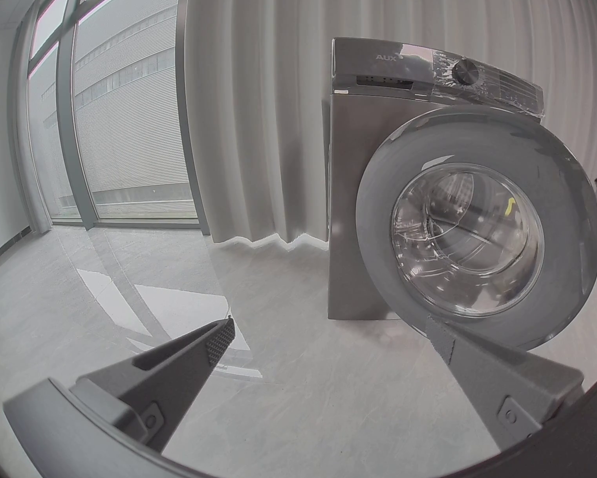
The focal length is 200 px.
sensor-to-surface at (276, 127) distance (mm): 855
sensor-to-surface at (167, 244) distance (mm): 1273
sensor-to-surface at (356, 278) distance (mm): 600
